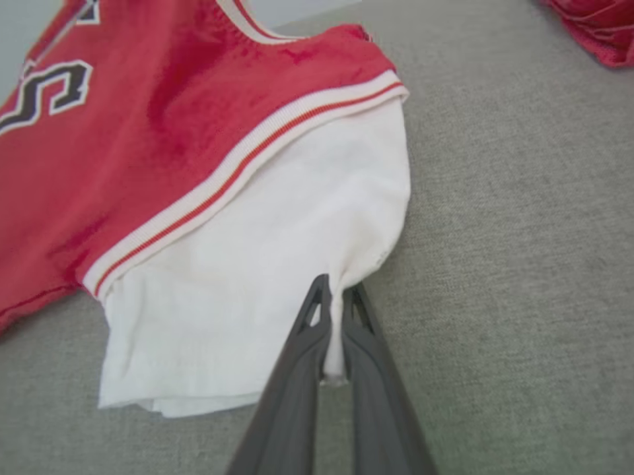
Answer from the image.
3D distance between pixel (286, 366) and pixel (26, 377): 15.8 centimetres
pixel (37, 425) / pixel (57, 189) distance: 10.5 centimetres
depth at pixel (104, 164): 15.7 centimetres
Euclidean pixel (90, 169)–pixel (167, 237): 5.3 centimetres
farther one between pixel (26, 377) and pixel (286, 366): pixel (26, 377)
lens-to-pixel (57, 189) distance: 15.8 centimetres
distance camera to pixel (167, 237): 14.7 centimetres
